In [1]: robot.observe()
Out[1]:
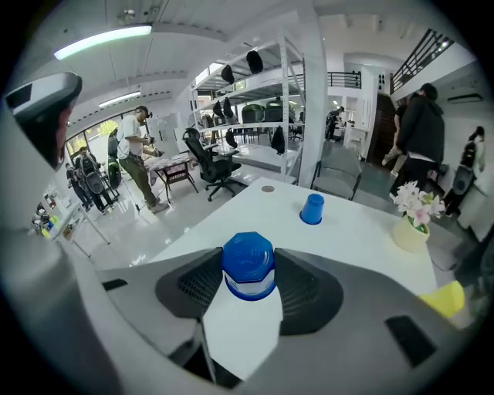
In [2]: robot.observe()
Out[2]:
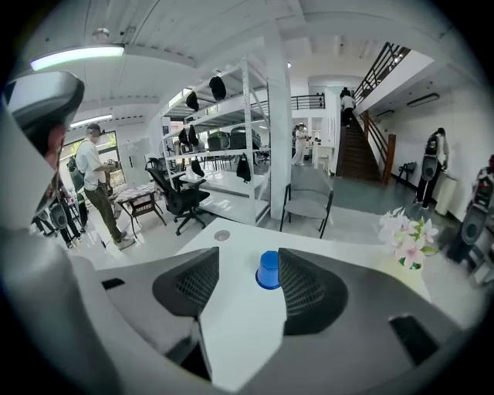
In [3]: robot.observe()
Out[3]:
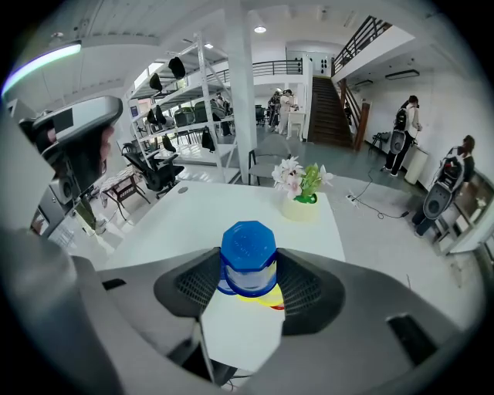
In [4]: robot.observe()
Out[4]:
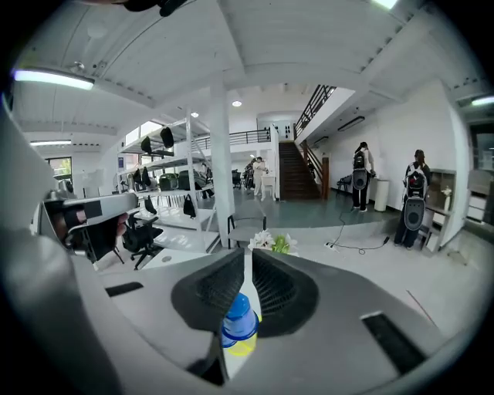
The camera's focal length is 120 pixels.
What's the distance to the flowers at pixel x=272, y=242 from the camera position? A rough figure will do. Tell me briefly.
It's roughly 0.4m from the lens.

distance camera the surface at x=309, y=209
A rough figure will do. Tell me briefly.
It's roughly 2.5m from the lens.

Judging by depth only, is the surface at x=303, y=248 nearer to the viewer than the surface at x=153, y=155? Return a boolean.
True

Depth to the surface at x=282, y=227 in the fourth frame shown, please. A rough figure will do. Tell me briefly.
1.8m, roughly.

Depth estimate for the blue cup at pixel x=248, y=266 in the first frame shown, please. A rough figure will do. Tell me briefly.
I'd estimate 0.1m.

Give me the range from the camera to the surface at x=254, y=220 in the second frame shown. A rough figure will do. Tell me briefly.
Around 1.4m.

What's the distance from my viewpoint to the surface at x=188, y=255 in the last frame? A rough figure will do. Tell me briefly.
Roughly 0.6m from the viewpoint.

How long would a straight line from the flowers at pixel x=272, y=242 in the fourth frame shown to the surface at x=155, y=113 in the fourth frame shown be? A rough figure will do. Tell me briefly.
Looks like 3.3m.

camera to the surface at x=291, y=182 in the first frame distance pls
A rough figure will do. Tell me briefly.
It's roughly 1.7m from the lens.

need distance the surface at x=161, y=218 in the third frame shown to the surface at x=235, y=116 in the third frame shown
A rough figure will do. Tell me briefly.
I'd say 1.5m.

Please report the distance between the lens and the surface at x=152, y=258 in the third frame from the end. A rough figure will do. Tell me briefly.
It's 1.1m away.

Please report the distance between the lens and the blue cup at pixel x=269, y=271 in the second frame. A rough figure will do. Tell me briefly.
About 0.2m.

